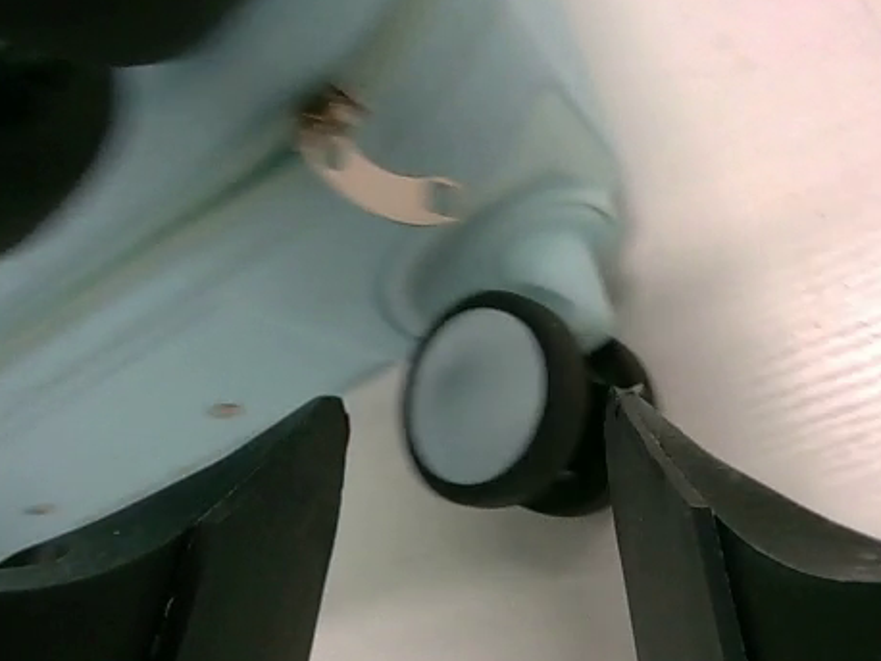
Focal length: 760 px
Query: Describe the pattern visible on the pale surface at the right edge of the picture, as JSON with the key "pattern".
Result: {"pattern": "faint parallel stripes"}
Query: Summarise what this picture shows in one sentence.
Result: A gripper's two dark jaws are open around a black and grey caster wheel attached to a pale blue-green piece of equipment, above a light-coloured floor.
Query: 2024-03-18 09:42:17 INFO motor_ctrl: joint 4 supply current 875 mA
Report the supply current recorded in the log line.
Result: 875 mA
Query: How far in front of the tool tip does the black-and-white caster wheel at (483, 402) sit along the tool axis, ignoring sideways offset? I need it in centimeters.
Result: 2.1 cm
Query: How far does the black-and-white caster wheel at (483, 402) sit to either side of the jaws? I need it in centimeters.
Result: right 0.1 cm
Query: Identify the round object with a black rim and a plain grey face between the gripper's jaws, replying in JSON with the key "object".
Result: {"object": "caster wheel"}
